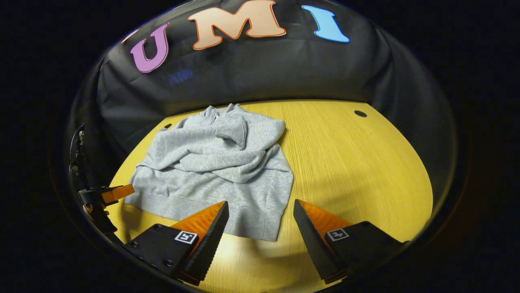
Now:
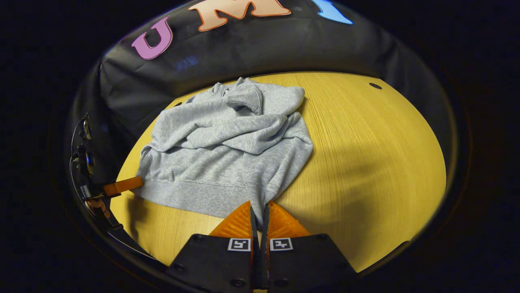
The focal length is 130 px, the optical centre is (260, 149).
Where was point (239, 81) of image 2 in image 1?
[229, 107]
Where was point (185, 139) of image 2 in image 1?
[178, 162]
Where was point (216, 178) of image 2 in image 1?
[205, 197]
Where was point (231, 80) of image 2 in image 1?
[223, 105]
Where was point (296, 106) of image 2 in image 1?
[275, 140]
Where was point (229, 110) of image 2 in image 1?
[217, 139]
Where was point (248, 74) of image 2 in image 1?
[237, 100]
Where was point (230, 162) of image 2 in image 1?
[218, 186]
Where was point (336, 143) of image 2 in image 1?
[307, 173]
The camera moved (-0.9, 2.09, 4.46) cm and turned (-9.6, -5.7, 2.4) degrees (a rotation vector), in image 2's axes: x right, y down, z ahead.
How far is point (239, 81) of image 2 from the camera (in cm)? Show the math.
In image 1: (229, 107)
Lens distortion: too large to triangulate
Estimated depth ~ 40.3 cm
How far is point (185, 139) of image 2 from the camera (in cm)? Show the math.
In image 1: (178, 162)
Lens distortion: too large to triangulate
Estimated depth ~ 25.7 cm
